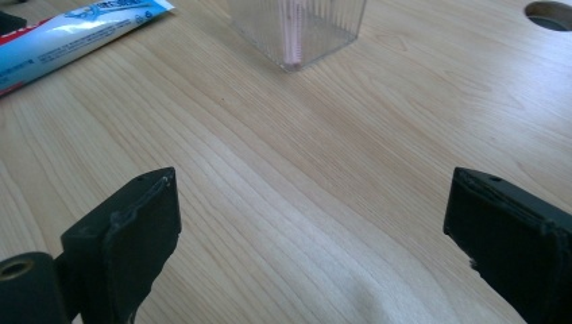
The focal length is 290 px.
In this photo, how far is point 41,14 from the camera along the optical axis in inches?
12.61

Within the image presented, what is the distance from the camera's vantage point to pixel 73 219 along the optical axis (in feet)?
0.604

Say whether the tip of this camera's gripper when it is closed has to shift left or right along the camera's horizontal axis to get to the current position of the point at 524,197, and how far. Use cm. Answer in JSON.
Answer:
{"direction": "right", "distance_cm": 4.7}

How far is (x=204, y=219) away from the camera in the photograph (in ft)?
0.588

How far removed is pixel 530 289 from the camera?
0.063 m

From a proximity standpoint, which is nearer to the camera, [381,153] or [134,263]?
[134,263]

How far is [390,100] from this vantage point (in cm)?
22.3

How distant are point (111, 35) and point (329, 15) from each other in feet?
0.669

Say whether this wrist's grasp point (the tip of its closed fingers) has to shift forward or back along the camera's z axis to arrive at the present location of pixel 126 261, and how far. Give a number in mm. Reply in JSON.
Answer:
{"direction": "back", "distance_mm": 50}

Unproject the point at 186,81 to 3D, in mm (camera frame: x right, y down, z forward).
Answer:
(-83, -68, 247)

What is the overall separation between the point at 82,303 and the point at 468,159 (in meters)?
0.212

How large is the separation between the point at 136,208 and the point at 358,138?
16.5 cm

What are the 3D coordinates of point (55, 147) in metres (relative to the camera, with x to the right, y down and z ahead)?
(-0.171, -0.010, 0.217)

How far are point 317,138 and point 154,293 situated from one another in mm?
138

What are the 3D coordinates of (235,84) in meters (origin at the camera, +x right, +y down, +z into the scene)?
(-0.041, -0.064, 0.242)

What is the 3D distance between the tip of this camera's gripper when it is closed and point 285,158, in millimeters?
88

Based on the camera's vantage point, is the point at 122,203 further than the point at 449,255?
No

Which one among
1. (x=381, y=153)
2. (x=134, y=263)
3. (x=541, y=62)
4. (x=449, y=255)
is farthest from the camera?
(x=541, y=62)

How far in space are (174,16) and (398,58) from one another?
22.6cm

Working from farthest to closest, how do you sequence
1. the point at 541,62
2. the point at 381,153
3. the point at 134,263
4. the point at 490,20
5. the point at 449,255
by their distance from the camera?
1. the point at 490,20
2. the point at 541,62
3. the point at 381,153
4. the point at 449,255
5. the point at 134,263

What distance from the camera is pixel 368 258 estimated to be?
0.532 ft

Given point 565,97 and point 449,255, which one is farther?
point 565,97

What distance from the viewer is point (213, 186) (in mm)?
191

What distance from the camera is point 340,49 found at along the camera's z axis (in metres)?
0.258

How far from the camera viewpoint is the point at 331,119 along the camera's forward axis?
217 mm

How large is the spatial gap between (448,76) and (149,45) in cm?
26.8

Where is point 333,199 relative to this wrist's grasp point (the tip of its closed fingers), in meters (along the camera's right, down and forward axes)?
(0.021, 0.017, 0.070)
